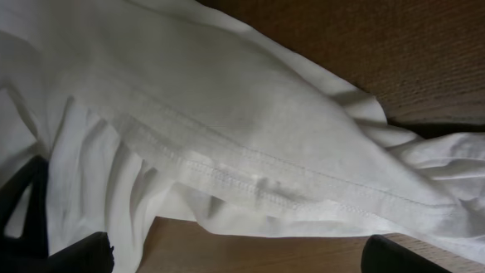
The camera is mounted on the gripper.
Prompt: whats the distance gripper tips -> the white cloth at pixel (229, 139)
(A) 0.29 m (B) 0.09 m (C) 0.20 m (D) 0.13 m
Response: (B) 0.09 m

